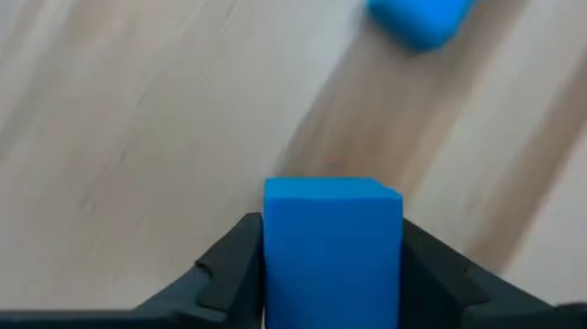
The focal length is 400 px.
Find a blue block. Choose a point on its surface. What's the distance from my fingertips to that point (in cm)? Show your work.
Where the fingertips would meet: pixel (324, 235), depth ≈ 11.0 cm
Blue block: pixel (332, 217), depth ≈ 8.4 cm
Ahead = object depth - fingertip depth = 8.4 - 11.0 = -2.6 cm
Right of the fingertips ≈ -0.1 cm
Down from the fingertips ≈ -0.8 cm
Total distance = sqrt(ahead^2 + right^2 + down^2) = sqrt((-2.6)^2 + (-0.1)^2 + (-0.8)^2) = 2.7 cm
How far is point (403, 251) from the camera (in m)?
0.084
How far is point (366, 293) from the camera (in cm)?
8.5
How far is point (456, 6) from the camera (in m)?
0.109
